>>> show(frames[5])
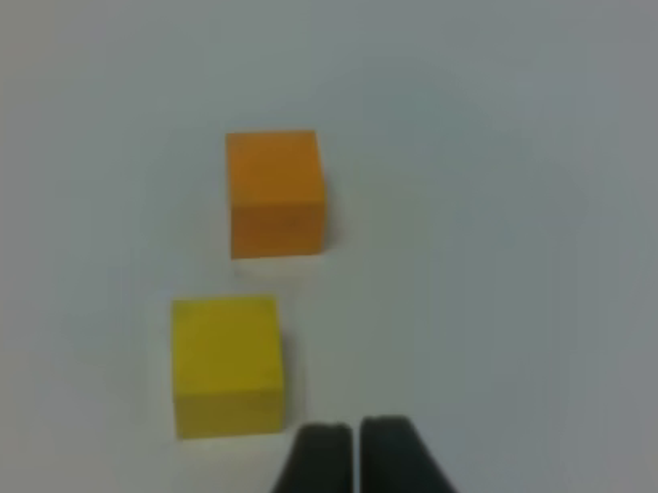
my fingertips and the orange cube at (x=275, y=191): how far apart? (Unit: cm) 29.4 cm
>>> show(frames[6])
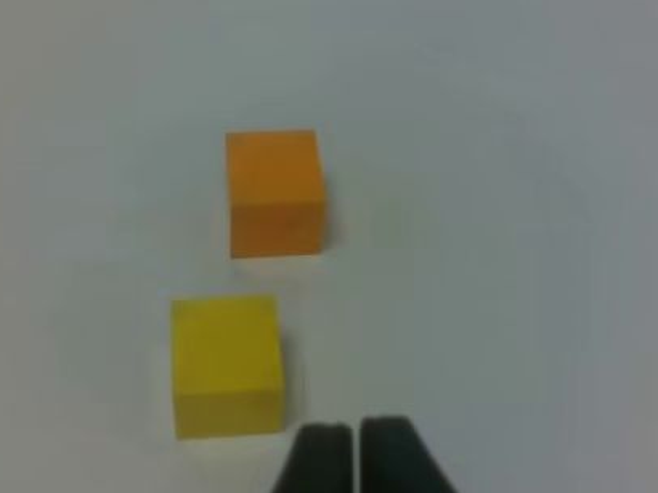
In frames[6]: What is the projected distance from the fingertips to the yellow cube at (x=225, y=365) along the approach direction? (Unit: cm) 21.1 cm
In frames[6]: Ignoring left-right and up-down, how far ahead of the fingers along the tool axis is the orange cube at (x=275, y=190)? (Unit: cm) 28.5 cm
